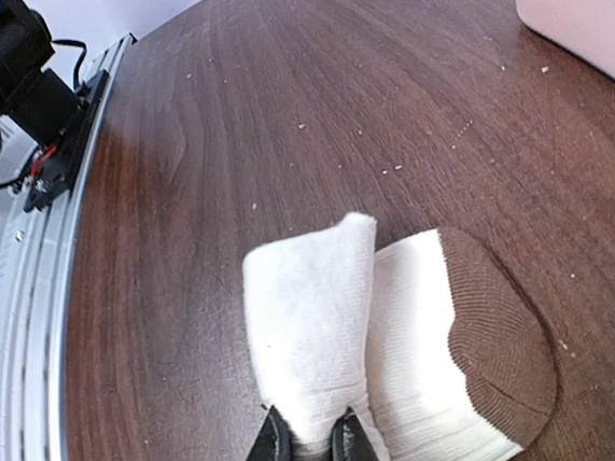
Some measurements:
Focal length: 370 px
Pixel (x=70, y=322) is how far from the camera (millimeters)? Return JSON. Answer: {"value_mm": 159}
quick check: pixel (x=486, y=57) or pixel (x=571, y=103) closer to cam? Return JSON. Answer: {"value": "pixel (x=571, y=103)"}
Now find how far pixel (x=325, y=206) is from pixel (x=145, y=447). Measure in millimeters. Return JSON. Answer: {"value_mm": 112}
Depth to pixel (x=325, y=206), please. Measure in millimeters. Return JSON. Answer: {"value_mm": 126}
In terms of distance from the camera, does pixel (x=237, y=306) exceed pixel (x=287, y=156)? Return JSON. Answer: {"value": false}
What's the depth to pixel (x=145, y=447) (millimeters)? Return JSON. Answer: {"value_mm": 110}
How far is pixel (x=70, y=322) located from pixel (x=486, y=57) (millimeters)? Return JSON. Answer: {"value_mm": 234}
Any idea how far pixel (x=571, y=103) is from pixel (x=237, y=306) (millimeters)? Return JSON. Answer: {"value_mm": 141}
